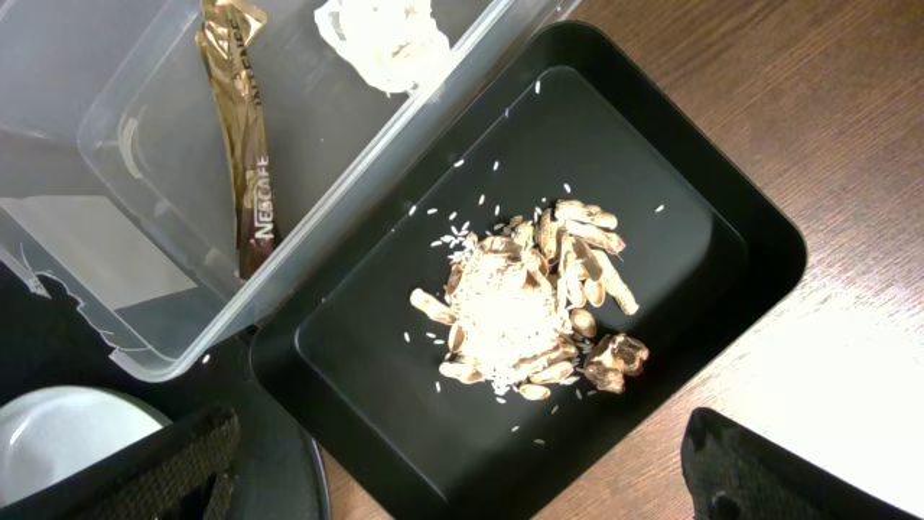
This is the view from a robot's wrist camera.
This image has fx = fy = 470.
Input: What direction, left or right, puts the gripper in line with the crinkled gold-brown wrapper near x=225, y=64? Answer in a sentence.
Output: Compared with the jaws, the crinkled gold-brown wrapper near x=225, y=64 is off to the left.
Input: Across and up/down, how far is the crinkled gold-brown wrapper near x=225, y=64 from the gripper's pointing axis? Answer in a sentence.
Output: Move the gripper 138 millimeters to the left and 62 millimeters up.
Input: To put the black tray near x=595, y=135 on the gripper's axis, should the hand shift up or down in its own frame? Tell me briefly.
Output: Move the gripper up.
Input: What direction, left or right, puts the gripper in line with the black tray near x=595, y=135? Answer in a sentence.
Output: Compared with the jaws, the black tray near x=595, y=135 is off to the right.
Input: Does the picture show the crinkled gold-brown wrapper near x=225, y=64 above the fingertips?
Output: Yes.
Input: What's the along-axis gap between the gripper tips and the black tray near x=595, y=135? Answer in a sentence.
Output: Only counting the approach direction, the black tray near x=595, y=135 is forward of the fingertip plane by 214 millimeters.
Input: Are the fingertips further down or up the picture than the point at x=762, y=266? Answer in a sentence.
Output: The fingertips are further down in the picture.
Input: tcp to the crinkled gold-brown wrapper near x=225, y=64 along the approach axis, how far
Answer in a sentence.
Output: In the gripper's forward direction, the gap from the tips to the crinkled gold-brown wrapper near x=225, y=64 measures 224 millimeters.
